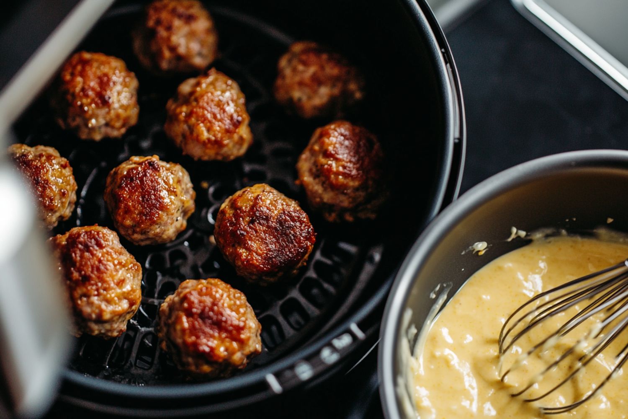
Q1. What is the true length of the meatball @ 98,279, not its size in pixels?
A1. Approx. 4.4 cm.

